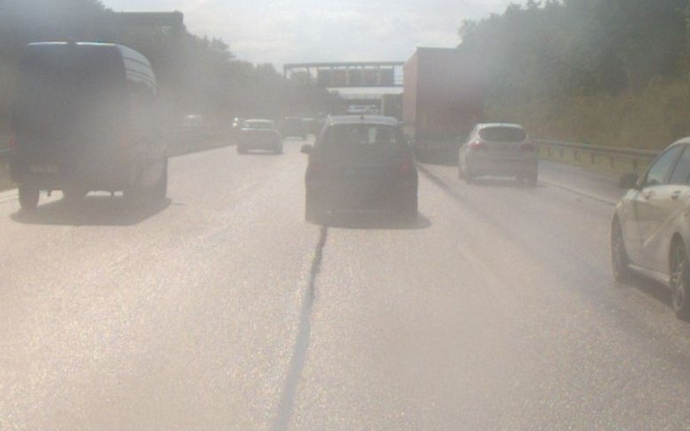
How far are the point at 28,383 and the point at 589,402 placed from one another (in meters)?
3.22

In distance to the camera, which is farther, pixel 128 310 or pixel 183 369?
pixel 128 310

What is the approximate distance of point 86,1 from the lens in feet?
248

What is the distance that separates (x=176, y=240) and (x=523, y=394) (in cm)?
1057

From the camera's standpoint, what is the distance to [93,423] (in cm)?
751

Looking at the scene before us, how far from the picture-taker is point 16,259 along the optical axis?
15.9 m

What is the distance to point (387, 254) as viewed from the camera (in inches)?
646

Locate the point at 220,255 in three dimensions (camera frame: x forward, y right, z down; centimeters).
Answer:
(1659, -143, 43)

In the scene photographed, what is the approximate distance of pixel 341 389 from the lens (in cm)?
839

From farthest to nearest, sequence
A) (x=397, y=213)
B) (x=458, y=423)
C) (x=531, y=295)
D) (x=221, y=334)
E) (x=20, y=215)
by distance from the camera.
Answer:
(x=20, y=215)
(x=397, y=213)
(x=531, y=295)
(x=221, y=334)
(x=458, y=423)

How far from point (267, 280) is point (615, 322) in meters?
3.95

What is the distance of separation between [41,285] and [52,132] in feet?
30.4

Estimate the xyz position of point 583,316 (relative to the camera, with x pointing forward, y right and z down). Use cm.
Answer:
(1155, 192, 77)

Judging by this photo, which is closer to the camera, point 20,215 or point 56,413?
point 56,413

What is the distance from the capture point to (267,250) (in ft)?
56.3

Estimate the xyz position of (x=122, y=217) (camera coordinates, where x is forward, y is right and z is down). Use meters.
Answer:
(22.52, -3.46, 0.03)

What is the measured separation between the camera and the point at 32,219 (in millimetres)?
22065

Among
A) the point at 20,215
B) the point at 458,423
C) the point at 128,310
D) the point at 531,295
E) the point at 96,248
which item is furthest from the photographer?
the point at 20,215

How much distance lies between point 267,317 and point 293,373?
99.9 inches

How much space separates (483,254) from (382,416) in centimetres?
919

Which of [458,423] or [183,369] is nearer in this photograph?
[458,423]

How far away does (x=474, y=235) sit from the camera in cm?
1972

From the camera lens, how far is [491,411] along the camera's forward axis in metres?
7.70
